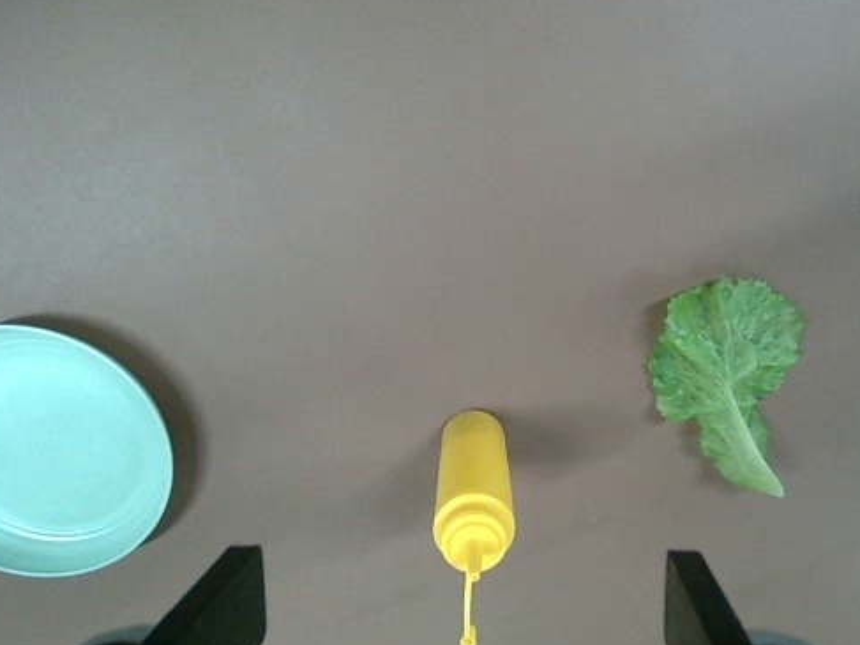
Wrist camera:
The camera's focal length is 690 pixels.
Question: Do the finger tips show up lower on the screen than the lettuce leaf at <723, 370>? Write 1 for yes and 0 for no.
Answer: 1

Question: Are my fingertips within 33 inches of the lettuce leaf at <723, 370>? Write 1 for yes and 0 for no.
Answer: 1

